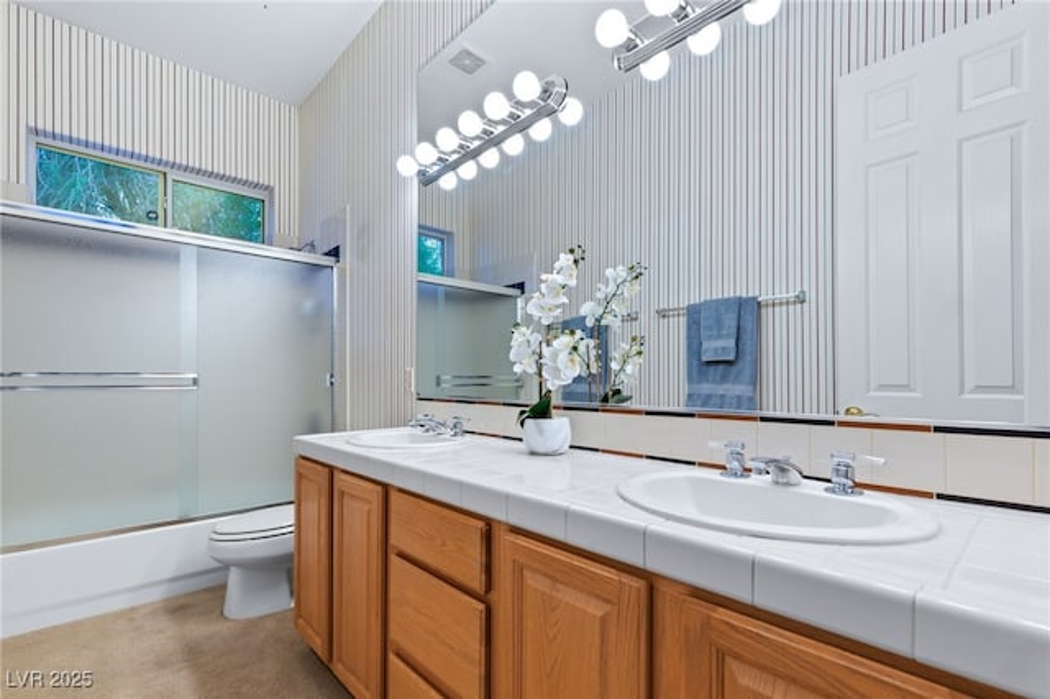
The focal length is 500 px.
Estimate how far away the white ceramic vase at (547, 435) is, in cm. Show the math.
Edge pixels: (522, 435), (571, 435)
Physical span: about 13.5 cm
Span in the image = 571 - 522 = 49 px
Distance = focal length * physical span / span in the image = 500 * 13.5 / 49 = 137.8 cm
